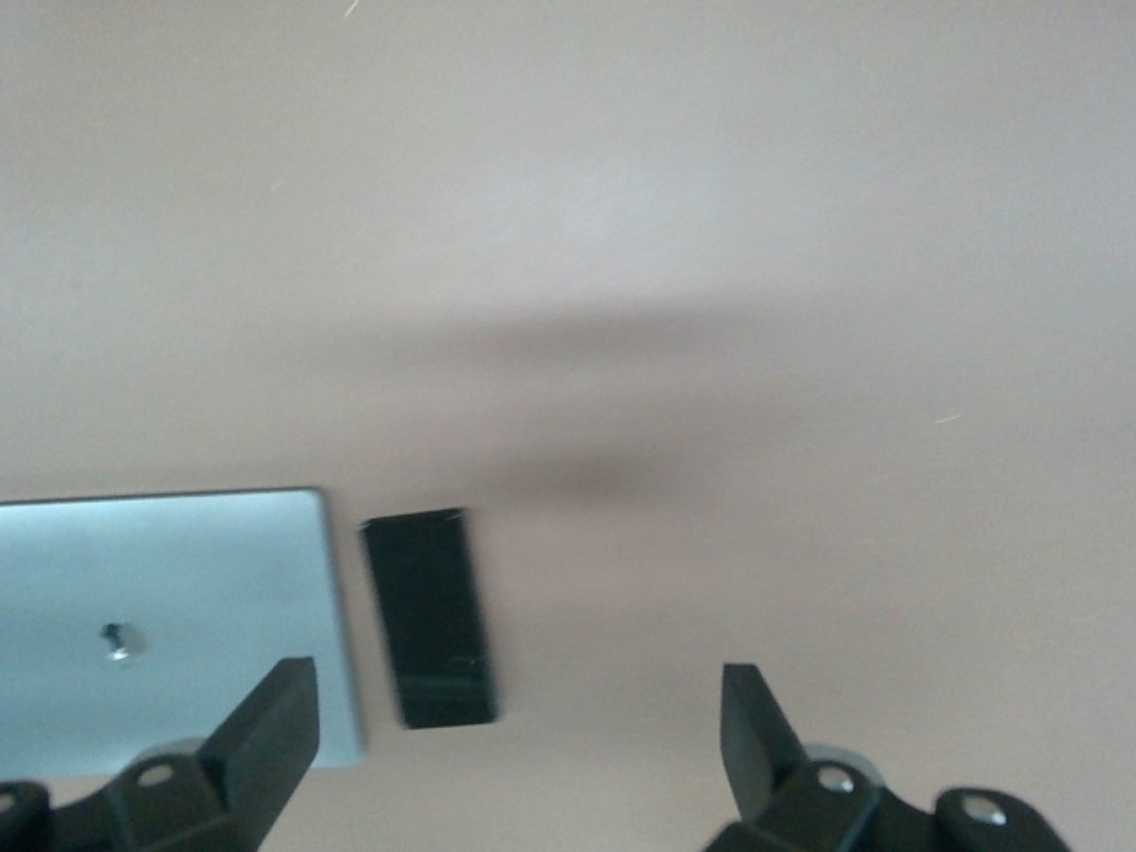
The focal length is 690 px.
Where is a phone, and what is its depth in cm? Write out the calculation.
Location: (430, 616)
Edge pixels: (385, 630), (480, 611)
Span in pixels = √((480 − 385)² + (630 − 611)²) = 97 px
Actual span ≈ 6.9 cm
Distance from the camera = focal length × actual span ÷ span in pixels = 690 × 6.9 ÷ 97 = 49.1 cm
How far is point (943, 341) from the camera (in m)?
0.426
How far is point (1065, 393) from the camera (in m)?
0.431
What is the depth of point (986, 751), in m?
0.487
